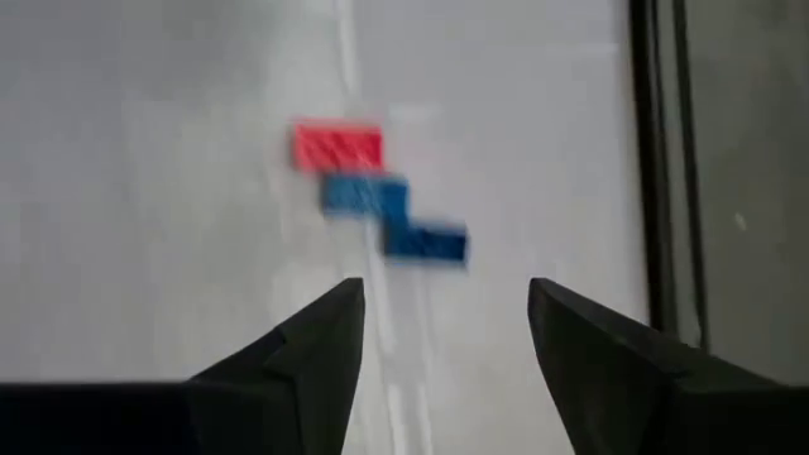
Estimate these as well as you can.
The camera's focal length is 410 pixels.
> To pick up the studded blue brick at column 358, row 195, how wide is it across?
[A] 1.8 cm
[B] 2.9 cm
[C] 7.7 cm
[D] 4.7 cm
B
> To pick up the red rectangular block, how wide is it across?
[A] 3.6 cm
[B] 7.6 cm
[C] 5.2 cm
A
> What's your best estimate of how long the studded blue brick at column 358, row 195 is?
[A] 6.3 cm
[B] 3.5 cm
A
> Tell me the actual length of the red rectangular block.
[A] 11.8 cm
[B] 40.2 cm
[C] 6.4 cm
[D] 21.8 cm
C
